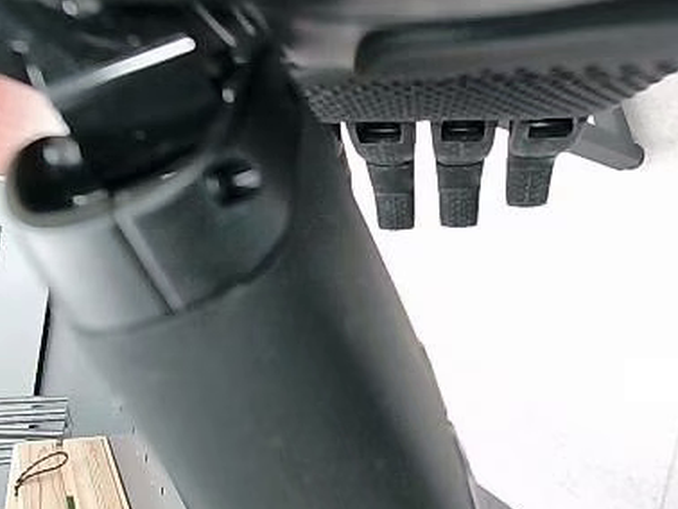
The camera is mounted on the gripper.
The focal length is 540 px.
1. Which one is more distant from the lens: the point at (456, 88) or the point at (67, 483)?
The point at (67, 483), by depth.
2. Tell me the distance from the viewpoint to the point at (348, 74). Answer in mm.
The point at (348, 74) sits about 64 mm away.
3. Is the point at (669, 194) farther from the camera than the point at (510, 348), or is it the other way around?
The point at (510, 348) sits farther back.
